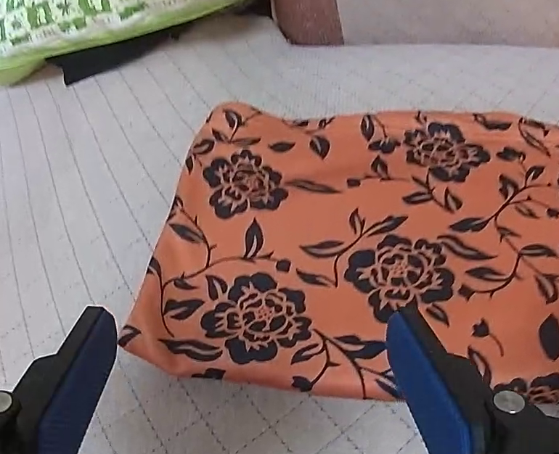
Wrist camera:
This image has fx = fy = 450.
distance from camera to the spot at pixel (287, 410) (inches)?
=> roughly 11.4 in
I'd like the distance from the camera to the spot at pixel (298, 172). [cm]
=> roughly 38.8 cm
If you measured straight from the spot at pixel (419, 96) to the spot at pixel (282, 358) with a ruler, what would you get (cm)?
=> roughly 34.8 cm
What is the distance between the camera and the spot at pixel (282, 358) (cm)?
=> roughly 28.4 cm
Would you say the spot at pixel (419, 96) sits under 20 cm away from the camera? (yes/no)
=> no
